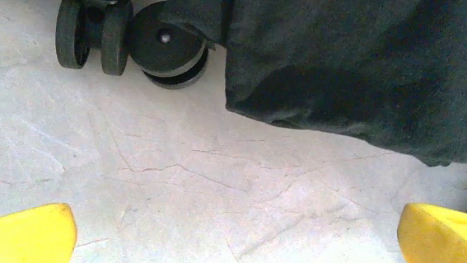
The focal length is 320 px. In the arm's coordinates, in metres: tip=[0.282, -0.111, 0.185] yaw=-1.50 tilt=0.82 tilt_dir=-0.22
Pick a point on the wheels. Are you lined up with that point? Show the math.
Wheels: at (91, 32)
Where the gripper would land if it went straight down: (172, 212)
Error right in the image: about -0.066 m
Error up in the image: about 0.118 m
Image right, in the arm's axes = (cos(yaw), sin(yaw)) = (cos(-1.50), sin(-1.50)) = (0.071, -0.997)
Image up, in the arm's axes = (-sin(yaw), cos(yaw)) = (0.997, 0.071)
Move = error right * image right + error up * image up = -0.066 * (0.071, -0.997) + 0.118 * (0.997, 0.071) = (0.113, 0.074) m
Target = tip + move = (0.282, -0.111) + (0.113, 0.074) = (0.395, -0.037) m
Length of the move = sqrt(0.113^2 + 0.074^2) = 0.135 m
Lined up (within 0.02 m)? 0.135 >= 0.02, so no
